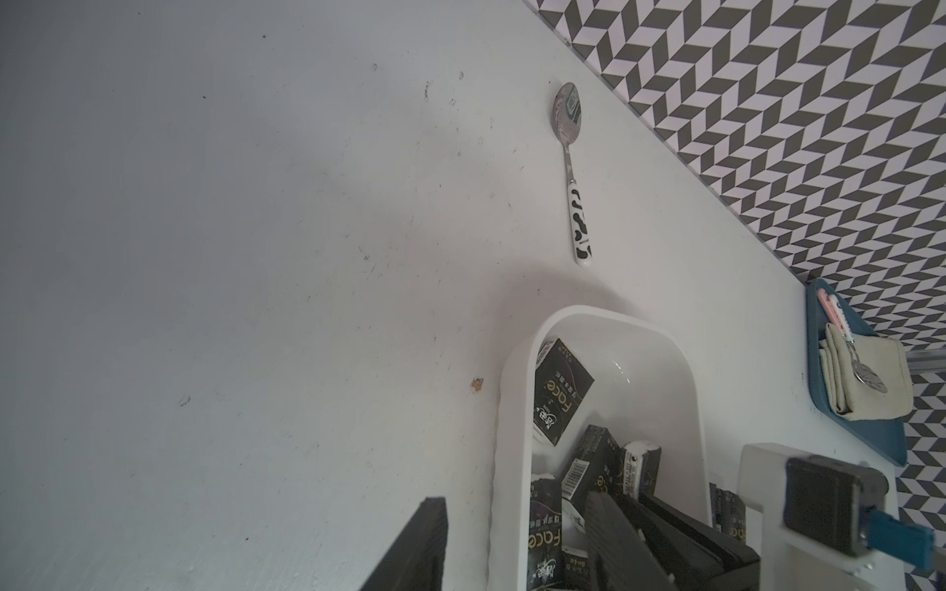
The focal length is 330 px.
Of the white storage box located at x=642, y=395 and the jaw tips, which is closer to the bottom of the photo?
the jaw tips
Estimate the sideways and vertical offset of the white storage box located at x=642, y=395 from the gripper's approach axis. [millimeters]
right: 143 millimeters, down: 122 millimeters
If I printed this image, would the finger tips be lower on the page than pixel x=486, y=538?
no
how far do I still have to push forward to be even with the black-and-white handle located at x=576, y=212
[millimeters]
285 millimeters
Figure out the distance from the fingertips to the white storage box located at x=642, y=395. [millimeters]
261 millimeters
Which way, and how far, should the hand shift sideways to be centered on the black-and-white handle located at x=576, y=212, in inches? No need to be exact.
right: 4 inches
